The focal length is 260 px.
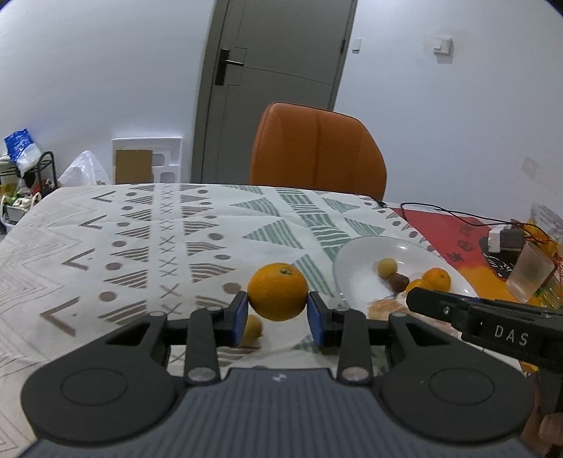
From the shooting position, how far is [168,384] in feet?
0.18

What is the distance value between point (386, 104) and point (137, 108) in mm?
1402

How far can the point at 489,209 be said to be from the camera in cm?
68.0

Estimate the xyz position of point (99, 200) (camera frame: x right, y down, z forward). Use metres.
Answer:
(-0.291, -0.056, 0.350)

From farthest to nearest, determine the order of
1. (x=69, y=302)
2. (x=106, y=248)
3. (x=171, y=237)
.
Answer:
(x=171, y=237) → (x=106, y=248) → (x=69, y=302)

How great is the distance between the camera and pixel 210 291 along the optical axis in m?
0.24

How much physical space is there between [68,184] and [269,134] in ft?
4.16

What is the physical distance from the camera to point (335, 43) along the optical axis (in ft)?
4.46

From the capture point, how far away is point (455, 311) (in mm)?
122

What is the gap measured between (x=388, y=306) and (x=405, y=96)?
1.17 metres

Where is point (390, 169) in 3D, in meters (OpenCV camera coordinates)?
(0.546, -0.324, 1.179)

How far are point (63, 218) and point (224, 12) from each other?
1.50 metres

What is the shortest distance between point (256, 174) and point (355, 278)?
16.87 inches

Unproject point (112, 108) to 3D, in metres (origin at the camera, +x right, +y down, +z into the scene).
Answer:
(-0.997, -0.759, 1.199)

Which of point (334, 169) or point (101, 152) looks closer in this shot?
point (334, 169)

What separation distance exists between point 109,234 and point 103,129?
4.718 feet

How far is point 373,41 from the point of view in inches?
44.91

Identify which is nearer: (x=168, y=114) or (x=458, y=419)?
(x=458, y=419)

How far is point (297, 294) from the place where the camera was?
5.51 inches

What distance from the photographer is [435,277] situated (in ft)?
0.92

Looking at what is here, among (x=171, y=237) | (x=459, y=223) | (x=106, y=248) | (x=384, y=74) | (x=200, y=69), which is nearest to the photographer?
(x=106, y=248)

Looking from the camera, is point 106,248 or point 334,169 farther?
point 334,169

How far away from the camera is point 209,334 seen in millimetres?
79
